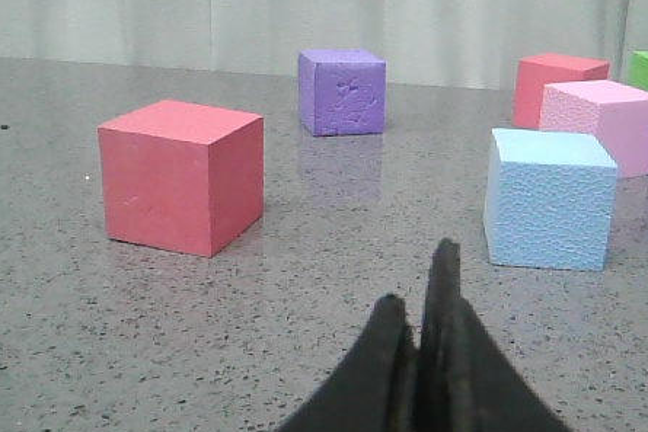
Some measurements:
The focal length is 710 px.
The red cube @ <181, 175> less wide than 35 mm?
Nope
